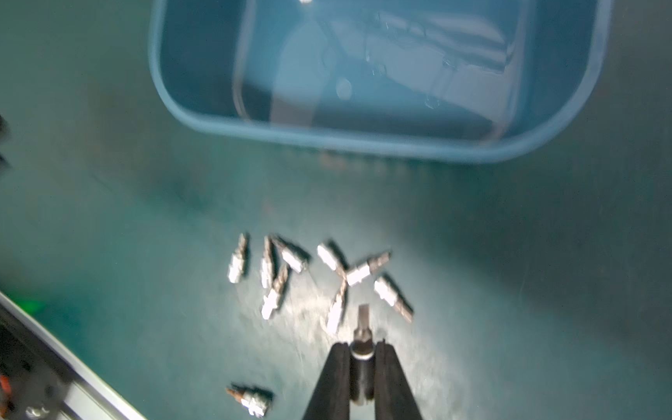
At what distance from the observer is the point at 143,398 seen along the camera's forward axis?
0.797 ft

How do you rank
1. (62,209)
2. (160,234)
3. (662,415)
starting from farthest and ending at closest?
1. (62,209)
2. (160,234)
3. (662,415)

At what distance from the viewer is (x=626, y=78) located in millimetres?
165

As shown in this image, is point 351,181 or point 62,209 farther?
point 62,209

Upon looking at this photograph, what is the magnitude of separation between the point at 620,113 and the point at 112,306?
43.8cm

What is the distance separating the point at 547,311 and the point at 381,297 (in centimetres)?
11.2

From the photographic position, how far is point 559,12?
0.492ft

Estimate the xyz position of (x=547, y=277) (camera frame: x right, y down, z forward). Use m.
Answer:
(0.144, 0.043, 0.169)

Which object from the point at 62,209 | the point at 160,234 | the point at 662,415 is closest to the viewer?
the point at 662,415

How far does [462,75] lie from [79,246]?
1.245 ft

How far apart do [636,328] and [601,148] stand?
111mm

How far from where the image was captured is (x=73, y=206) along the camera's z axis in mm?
281

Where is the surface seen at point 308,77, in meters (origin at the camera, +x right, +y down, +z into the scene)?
(-0.023, -0.104, 0.223)

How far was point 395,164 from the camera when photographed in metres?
0.201

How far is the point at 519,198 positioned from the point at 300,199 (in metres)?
0.164

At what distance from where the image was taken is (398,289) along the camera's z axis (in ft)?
0.637

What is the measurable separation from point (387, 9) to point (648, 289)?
0.260 m

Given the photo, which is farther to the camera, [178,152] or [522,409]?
[178,152]

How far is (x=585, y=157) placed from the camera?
16.8 cm

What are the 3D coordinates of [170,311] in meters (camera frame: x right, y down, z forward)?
(-0.147, 0.085, 0.243)

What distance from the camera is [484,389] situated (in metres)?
0.174

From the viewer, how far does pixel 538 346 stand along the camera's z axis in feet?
0.549
